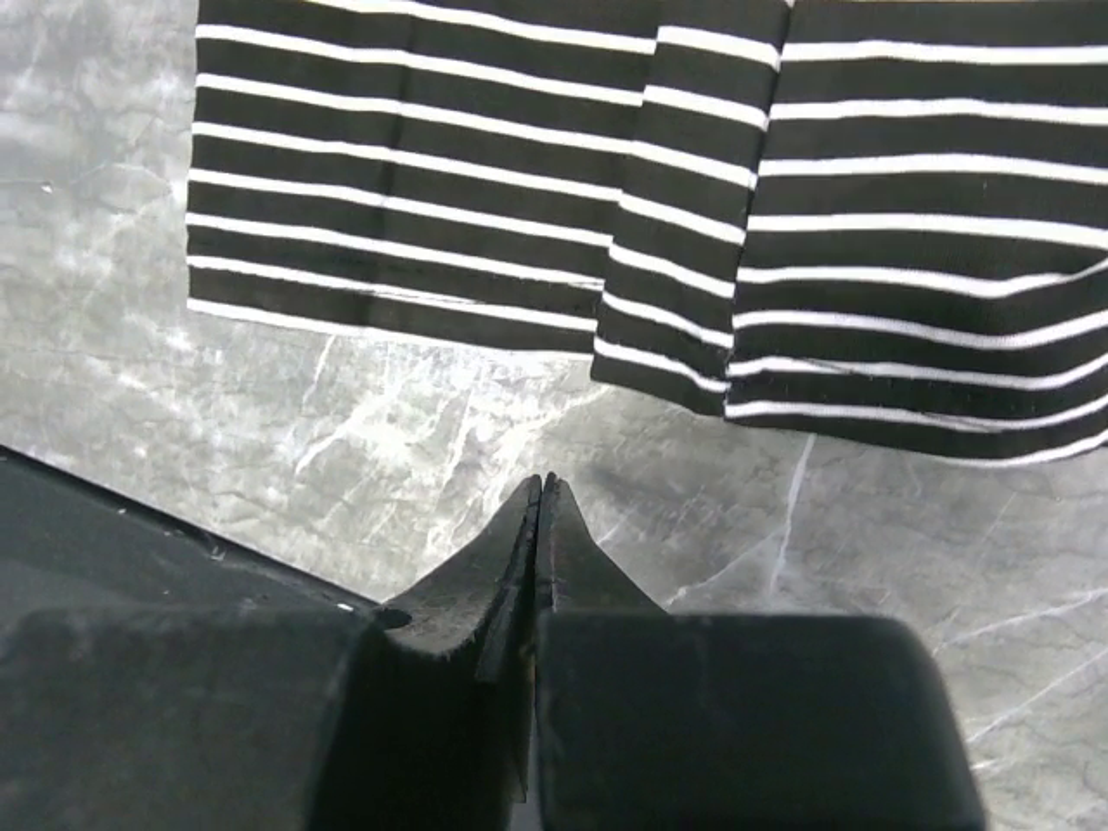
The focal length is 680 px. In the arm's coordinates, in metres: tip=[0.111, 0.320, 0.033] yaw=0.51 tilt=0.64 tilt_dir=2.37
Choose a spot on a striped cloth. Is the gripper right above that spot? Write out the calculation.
Striped cloth: at (821, 215)
Going straight down, the gripper lands at: (567, 460)
Gap right in the image ≈ 0.052 m
Gap up in the image ≈ 0.059 m
Image right, in the arm's axes = (cos(yaw), sin(yaw)) = (cos(0.51), sin(0.51)) = (0.873, 0.488)
Image up, in the arm's axes = (-sin(yaw), cos(yaw)) = (-0.488, 0.873)
Move = gap right × image right + gap up × image up = 0.052 × (0.873, 0.488) + 0.059 × (-0.488, 0.873) = (0.017, 0.077) m
Goal = tip + move = (0.111, 0.320) + (0.017, 0.077) = (0.128, 0.397) m
Distance to move = √(0.017² + 0.077²) = 0.079 m
Lined up (within 0.02 m)? 0.079 ≥ 0.02, so no
